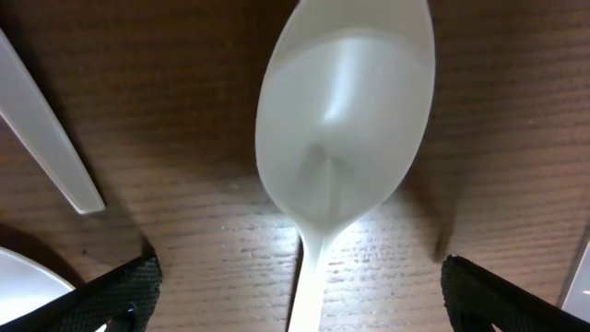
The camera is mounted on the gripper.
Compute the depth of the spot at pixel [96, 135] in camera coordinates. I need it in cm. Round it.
The spot at pixel [96, 135] sits about 7 cm away.
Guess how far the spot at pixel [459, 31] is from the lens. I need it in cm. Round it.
About 7 cm from the camera.
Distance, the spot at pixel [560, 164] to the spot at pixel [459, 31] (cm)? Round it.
About 5 cm apart.
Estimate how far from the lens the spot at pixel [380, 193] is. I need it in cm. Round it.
Approximately 8 cm.
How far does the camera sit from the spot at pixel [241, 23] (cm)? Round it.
Its depth is about 6 cm.
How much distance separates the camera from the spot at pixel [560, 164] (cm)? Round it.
Approximately 9 cm.
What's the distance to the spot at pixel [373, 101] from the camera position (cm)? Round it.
That's 7 cm.
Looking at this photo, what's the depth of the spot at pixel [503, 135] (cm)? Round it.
Somewhere near 8 cm.
